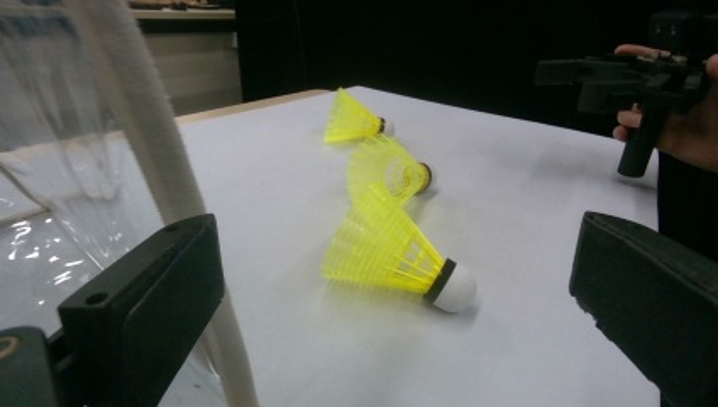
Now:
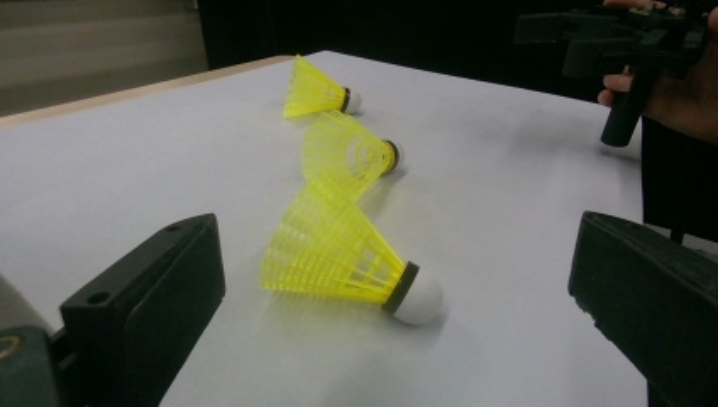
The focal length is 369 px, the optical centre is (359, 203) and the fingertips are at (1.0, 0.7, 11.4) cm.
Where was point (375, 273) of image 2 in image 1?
[419, 265]
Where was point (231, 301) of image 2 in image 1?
[293, 287]
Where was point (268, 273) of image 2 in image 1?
[331, 260]
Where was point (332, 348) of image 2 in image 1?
[381, 328]
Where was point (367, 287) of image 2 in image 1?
[413, 276]
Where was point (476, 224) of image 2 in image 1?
[503, 237]
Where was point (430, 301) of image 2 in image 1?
[466, 292]
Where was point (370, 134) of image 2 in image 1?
[408, 156]
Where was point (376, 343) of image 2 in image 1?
[418, 326]
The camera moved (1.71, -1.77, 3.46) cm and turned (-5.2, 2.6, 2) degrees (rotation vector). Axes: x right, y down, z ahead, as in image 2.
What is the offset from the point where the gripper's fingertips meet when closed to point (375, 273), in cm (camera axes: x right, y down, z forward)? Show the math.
Match in image 1: (419, 265)
Lens distortion: small
Without the rotation = (419, 265) rotated by (5.2, -2.6, -2) degrees = (403, 229)
Parallax in y = 229 - 273 = -44 px
Pixels from centre = 229 - 203 = 26 px
Depth = (focal length * move down - pixels from centre * move ahead) / parallax = (369 * (-1.77) - 26 * 3.46) / (-44) = (-653.13 - 89.96) / (-44) = -743.09 / (-44) = 16.9 cm
Right of the camera = (x - centre x) * depth / focal length = (375 - 359) * 16.9 / 369 = 0.7 cm
Down from the camera = (y - centre y) * depth / focal length = (273 - 203) * 16.9 / 369 = 3.2 cm
Offset = (right, down, depth) - fingertips = (0.7, 3.2, 16.9) - (1.0, 0.7, 11.4) = (-0.3, 2.5, 5.5) cm
Would closing now pinch that exact spot? no
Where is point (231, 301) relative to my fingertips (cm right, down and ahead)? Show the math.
Match in image 1: (293, 287)
Lens distortion: small
Without the rotation = (293, 287) rotated by (5.2, -2.6, -2) degrees = (279, 255)
Parallax in x = 279 - 231 = 48 px
Pixels from centre = 279 - 359 = -80 px
Depth = (focal length * move right - pixels from centre * move ahead) / parallax = (369 * 1.71 - (-80) * 3.46) / 48 = (630.99 - (-276.8)) / 48 = 907.79 / 48 = 18.9 cm
Right of the camera = (x - centre x) * depth / focal length = (231 - 359) * 18.9 / 369 = -6.6 cm
Down from the camera = (y - centre y) * depth / focal length = (301 - 203) * 18.9 / 369 = 5.0 cm
Offset = (right, down, depth) - fingertips = (-6.6, 5.0, 18.9) - (1.0, 0.7, 11.4) = (-7.6, 4.3, 7.5) cm
Would closing now pinch that exact spot? no
